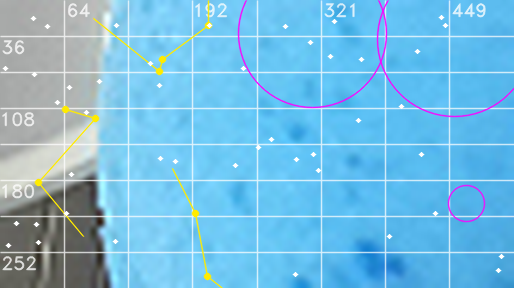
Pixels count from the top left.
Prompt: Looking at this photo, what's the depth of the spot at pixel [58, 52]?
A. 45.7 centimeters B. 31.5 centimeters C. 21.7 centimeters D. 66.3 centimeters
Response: C

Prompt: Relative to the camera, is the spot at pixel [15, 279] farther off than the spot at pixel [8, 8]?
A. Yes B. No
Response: A

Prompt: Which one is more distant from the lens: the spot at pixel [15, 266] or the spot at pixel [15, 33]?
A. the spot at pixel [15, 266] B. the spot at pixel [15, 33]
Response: A

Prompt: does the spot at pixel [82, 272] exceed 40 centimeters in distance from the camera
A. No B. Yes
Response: B

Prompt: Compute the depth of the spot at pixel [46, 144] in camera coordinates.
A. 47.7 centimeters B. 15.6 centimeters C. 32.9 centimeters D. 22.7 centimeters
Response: D

